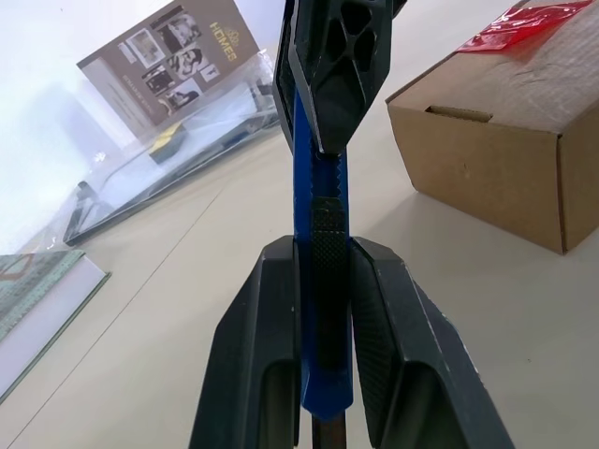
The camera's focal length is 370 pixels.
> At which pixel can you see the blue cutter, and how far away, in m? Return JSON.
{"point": [319, 235], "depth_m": 0.090}
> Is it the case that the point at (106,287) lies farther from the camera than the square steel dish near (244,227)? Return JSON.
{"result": null}
